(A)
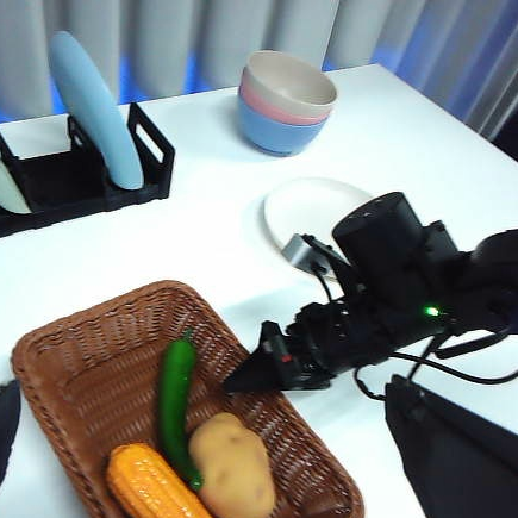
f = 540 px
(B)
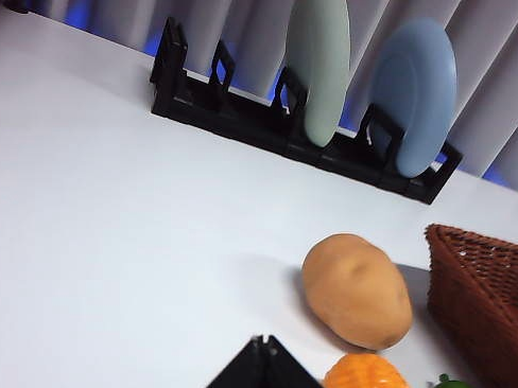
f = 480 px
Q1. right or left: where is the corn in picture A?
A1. left

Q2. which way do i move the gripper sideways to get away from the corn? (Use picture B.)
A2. left

